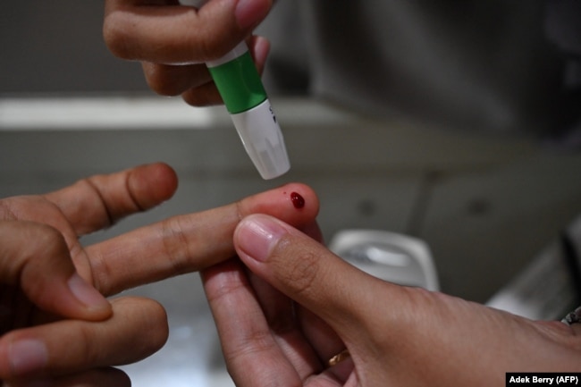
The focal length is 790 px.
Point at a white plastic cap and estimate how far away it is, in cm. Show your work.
Pixel: (263, 140)
Edges: (250, 109), (278, 176)
Span in the image = √((278 − 250)² + (176 − 109)²) = 73 px
Actual span ≈ 2.4 cm
Distance from the camera = focal length × actual span / span in the image = 790 × 2.4 / 73 = 26.0 cm
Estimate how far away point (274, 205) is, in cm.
27.6
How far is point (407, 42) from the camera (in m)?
0.353
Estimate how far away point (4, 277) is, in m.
0.239
